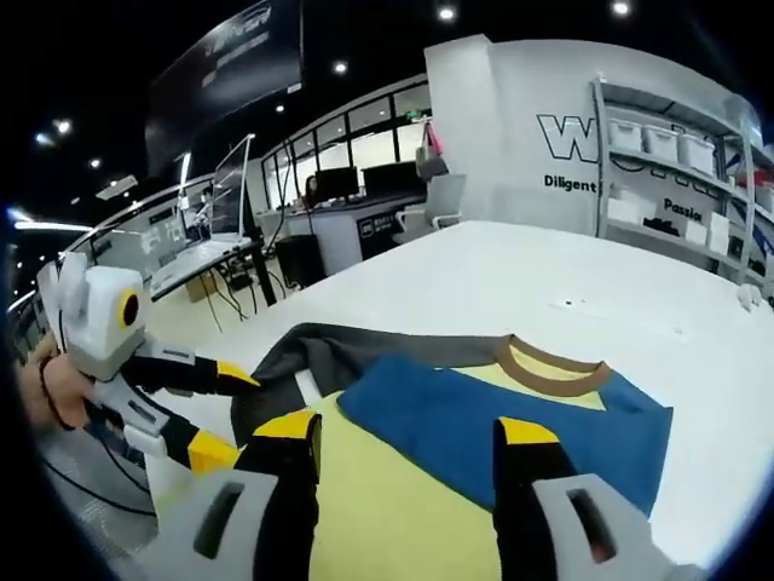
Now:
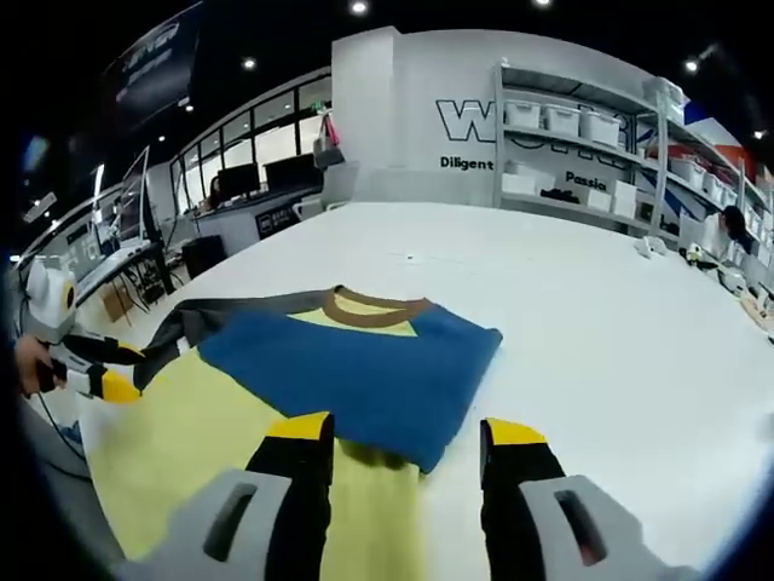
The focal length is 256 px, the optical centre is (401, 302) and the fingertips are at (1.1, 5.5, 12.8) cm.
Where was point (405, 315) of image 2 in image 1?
[593, 383]
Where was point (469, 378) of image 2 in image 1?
[656, 464]
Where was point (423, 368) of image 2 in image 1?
[619, 451]
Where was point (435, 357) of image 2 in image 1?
[626, 438]
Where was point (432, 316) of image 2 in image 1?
[615, 386]
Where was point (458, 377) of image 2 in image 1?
[648, 463]
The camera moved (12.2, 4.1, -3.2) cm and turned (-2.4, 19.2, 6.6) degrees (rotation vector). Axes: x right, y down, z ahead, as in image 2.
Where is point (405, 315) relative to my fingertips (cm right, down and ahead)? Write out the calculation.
In image 1: (593, 383)
Lens distortion: too large to triangulate
Depth by eye: about 29.1 cm
Right of the camera = (x - centre x) * depth / focal length = (405 - 401) * 29.1 / 256 = 0.5 cm
Down from the camera = (y - centre y) * depth / focal length = (315 - 302) * 29.1 / 256 = 1.5 cm
From the fingertips = (right, down, depth) - fingertips = (0.5, 1.5, 29.1) - (1.1, 5.5, 12.8) = (-0.6, -4.0, 16.3) cm
Between the fingers? no
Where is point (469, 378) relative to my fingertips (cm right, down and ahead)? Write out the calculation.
In image 1: (656, 464)
Lens distortion: too large to triangulate
Depth by eye: about 19.0 cm
Right of the camera: about 5.3 cm
Down from the camera: about 5.9 cm
From the fingertips = (right, down, depth) - fingertips = (5.3, 5.9, 19.0) - (1.1, 5.5, 12.8) = (4.2, 0.4, 6.2) cm
Between the fingers? no
